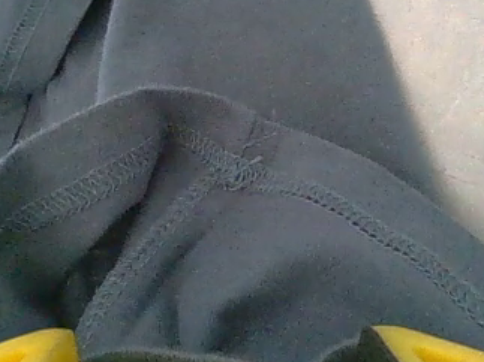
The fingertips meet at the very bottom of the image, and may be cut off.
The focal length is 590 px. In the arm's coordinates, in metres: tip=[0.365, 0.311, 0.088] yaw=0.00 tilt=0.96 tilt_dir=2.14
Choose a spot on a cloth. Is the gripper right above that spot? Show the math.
Cloth: at (161, 154)
Spot straight below the gripper: (241, 357)
Offset right in the image: about -0.040 m
Offset up in the image: about 0.047 m
Image right, in the arm's axes = (cos(yaw), sin(yaw)) = (cos(0.00), sin(0.00)) = (1.000, 0.000)
Image up, in the arm's axes = (-sin(yaw), cos(yaw)) = (0.000, 1.000)
Move = offset right * image right + offset up * image up = -0.040 * (1.000, 0.000) + 0.047 * (0.000, 1.000) = (-0.040, 0.047) m
Target = tip + move = (0.365, 0.311) + (-0.040, 0.047) = (0.325, 0.358) m
Distance to move = sqrt((-0.040)^2 + 0.047^2) = 0.062 m
Lined up (within 0.02 m)? 0.062 >= 0.02, so no
